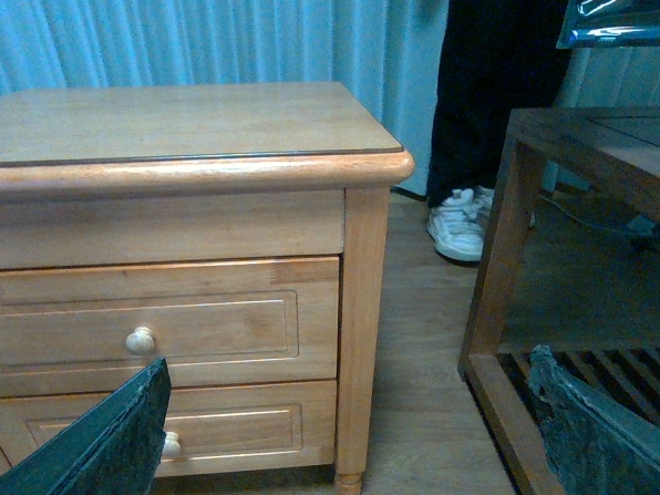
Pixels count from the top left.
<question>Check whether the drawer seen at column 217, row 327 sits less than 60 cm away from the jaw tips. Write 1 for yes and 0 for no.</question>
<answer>1</answer>
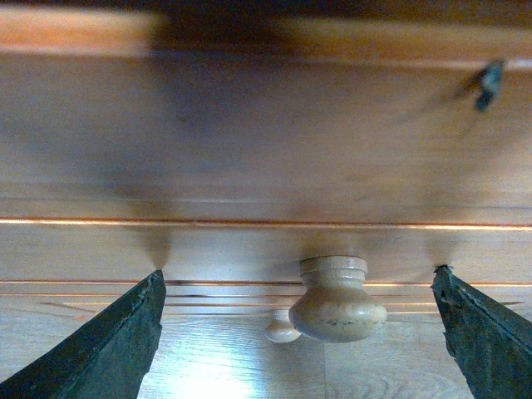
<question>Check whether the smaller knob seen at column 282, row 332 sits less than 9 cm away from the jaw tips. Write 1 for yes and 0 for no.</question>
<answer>0</answer>
